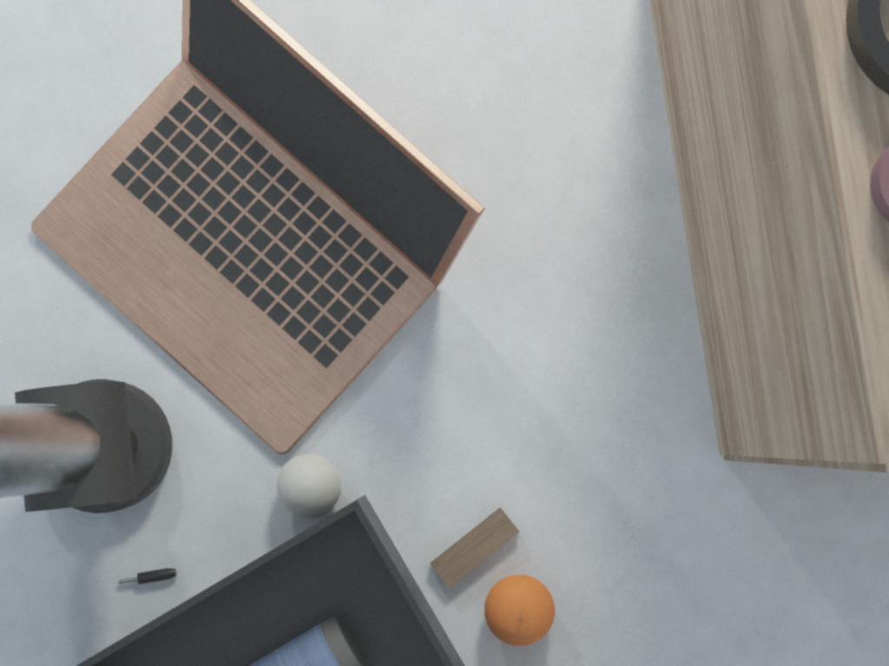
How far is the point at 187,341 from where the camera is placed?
131.8cm

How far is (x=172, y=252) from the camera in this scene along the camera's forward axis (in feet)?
4.343

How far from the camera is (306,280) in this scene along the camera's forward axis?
132.1 cm

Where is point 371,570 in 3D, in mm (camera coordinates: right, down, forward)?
(-65, 212, 1312)

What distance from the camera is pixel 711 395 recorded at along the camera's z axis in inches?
52.03

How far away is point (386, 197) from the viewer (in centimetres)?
124.2

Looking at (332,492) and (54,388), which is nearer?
(54,388)

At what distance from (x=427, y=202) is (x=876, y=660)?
575 mm

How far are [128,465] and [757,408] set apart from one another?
0.506m

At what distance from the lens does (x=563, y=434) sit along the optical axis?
132.4 cm

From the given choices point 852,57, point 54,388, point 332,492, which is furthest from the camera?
point 332,492

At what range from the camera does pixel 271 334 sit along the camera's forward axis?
1318 millimetres

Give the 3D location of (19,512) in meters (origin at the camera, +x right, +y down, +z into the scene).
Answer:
(-0.381, 0.162, 1.319)

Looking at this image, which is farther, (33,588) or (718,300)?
(33,588)

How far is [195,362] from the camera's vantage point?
1317mm

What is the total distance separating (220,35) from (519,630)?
563mm

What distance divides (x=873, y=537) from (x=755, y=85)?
0.505 meters
